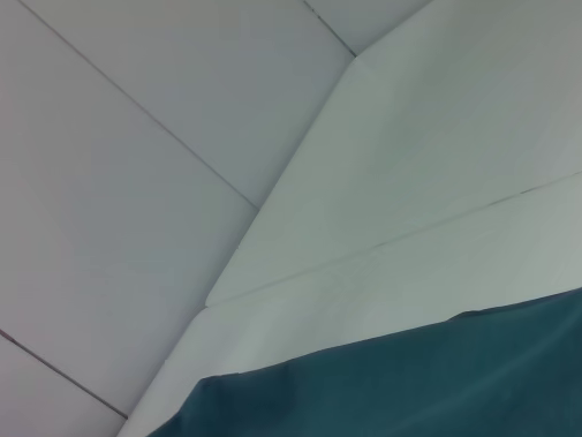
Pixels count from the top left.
[request] Depth to the spot at [2, 63], please. In centimeters, please. Format: JSON
[reply] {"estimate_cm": 101.2}
[request] Depth reading at the spot at [261, 141], in centimeters? Format: JSON
[reply] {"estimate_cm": 122.2}
[request] Does the camera see the spot at [420, 53] from a shorter distance than the spot at [344, 311]? Format: JSON
[reply] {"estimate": false}
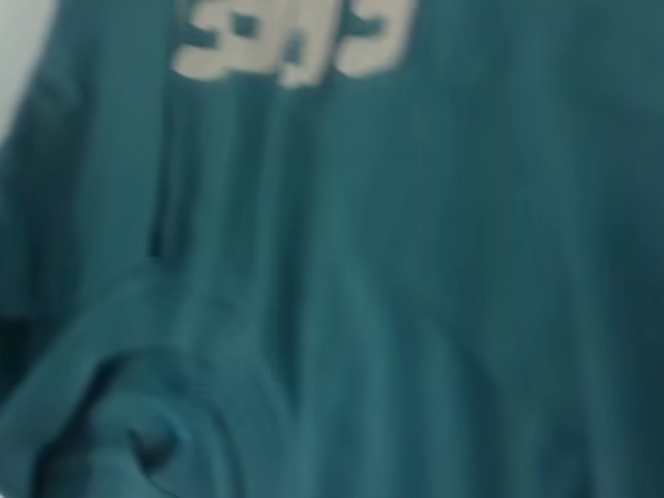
[request] Depth to the spot at [168, 183], please. In centimeters, please. Format: JSON
[reply] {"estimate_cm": 48.3}
[request] Depth reading at the spot at [39, 100], in centimeters? Format: JSON
[reply] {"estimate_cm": 58.2}
[request] Does the camera see the spot at [39, 401] from a shorter distance than the spot at [427, 265]? Format: JSON
[reply] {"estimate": false}
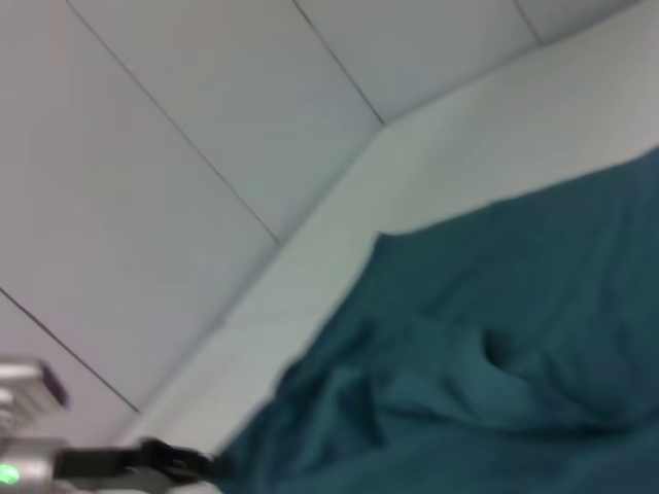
[request] Depth to the spot at [239, 187], please. In centimeters, please. Format: JSON
[reply] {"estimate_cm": 116.0}
[request] Depth reading at the spot at [463, 440], in centimeters? Format: JSON
[reply] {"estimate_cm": 43.1}
[request] Does the camera see the spot at [141, 288] from a shorter distance than the spot at [386, 404]? Format: JSON
[reply] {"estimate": false}
